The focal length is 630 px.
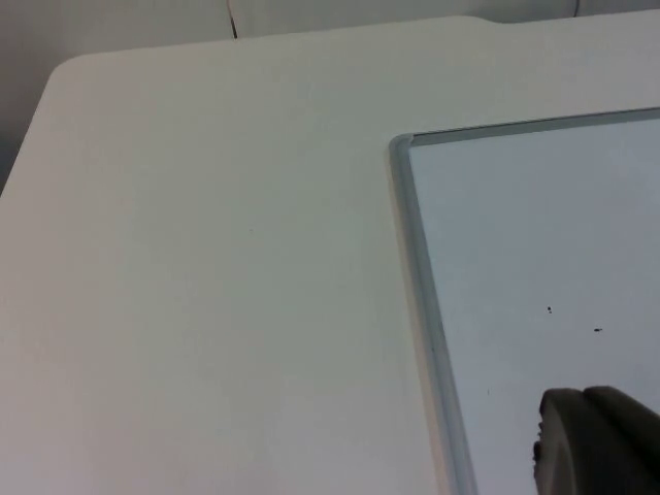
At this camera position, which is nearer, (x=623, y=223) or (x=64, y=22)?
(x=623, y=223)

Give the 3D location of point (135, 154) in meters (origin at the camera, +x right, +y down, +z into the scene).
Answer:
(-0.191, -0.101, 0.613)

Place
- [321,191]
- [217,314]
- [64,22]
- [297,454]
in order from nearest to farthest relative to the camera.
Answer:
[297,454], [217,314], [321,191], [64,22]

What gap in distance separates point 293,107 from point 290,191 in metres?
0.12

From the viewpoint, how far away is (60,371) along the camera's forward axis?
45.4 cm

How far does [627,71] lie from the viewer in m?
0.65

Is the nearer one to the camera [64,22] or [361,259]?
[361,259]

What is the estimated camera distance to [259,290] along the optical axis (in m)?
0.49

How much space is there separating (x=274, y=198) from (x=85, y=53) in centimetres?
35.8

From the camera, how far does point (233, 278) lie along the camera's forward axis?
500mm

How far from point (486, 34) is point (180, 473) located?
562 millimetres

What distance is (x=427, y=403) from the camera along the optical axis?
1.372 ft

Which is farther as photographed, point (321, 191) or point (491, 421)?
point (321, 191)

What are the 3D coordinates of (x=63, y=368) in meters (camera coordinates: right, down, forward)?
(-0.193, 0.078, 0.455)

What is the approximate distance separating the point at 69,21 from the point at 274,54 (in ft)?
0.77

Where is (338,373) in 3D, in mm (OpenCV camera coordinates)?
(3, 80, 437)

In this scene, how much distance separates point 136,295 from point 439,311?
234 millimetres

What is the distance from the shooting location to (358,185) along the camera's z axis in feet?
1.85

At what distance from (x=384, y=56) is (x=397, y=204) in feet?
0.77

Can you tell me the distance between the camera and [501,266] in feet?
1.60

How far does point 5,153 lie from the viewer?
84.3 cm

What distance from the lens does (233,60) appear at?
71.3 centimetres

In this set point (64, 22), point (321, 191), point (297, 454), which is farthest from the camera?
point (64, 22)
